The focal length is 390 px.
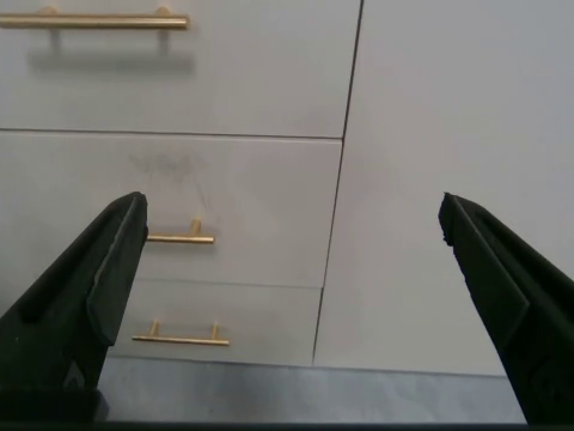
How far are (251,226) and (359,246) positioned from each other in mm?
125

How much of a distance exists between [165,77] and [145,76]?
0.056 feet

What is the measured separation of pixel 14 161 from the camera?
37.7 cm

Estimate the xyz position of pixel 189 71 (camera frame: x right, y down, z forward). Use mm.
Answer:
(-80, -118, 314)

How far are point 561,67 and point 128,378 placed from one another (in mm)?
779

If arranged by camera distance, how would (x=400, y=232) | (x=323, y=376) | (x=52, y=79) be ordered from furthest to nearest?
(x=323, y=376) > (x=400, y=232) > (x=52, y=79)

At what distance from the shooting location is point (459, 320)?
21.88 inches

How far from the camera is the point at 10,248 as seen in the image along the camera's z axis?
0.473 metres

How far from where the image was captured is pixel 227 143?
0.358 m

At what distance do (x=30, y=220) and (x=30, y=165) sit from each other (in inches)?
3.45

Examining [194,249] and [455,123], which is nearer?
[455,123]

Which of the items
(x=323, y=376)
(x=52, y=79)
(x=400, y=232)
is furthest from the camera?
(x=323, y=376)

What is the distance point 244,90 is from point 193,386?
0.582m

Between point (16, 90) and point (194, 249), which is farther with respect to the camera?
point (194, 249)

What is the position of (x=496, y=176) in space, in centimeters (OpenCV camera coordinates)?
(19.9, -3.7, 38.0)

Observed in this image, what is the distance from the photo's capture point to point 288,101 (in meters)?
0.331

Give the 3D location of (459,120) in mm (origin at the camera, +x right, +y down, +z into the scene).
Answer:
(147, -81, 339)

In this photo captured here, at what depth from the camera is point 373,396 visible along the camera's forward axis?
2.269 feet

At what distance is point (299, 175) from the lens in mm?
383

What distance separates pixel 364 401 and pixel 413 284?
305 millimetres

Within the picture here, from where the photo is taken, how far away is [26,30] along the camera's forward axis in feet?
0.954

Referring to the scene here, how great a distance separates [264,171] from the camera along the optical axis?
1.248 feet

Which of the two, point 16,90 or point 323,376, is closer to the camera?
point 16,90
